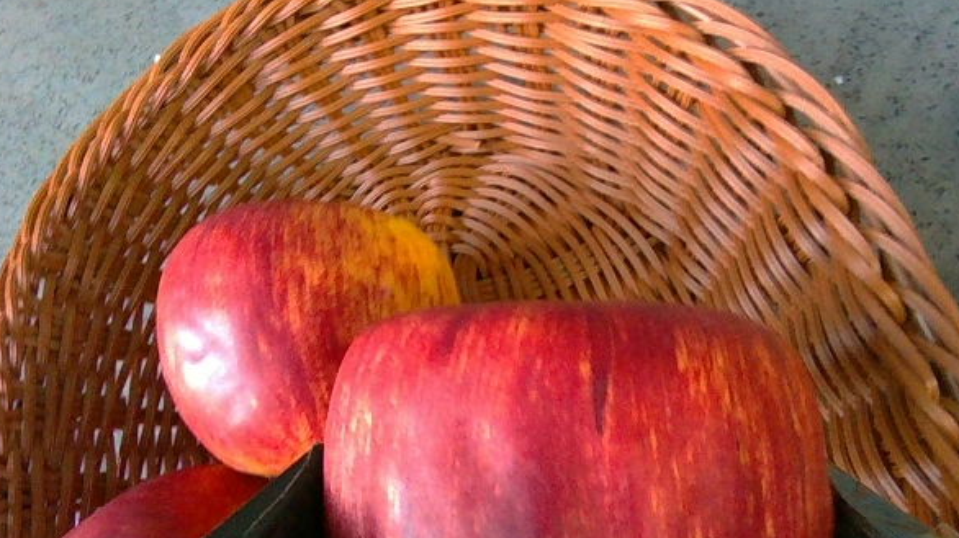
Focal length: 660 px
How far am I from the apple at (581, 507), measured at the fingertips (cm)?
Approximately 3.1 cm
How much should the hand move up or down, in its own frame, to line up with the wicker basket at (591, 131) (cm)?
Up: 2.1 cm
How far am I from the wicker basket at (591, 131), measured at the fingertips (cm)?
Approximately 13.2 cm
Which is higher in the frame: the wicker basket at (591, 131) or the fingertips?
The wicker basket at (591, 131)
